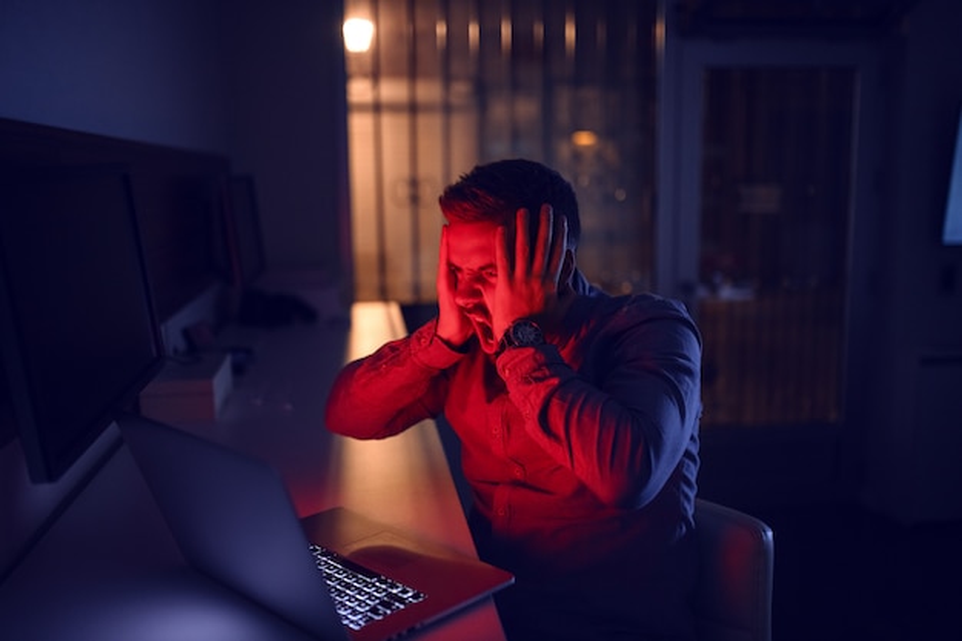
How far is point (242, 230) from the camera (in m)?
2.939
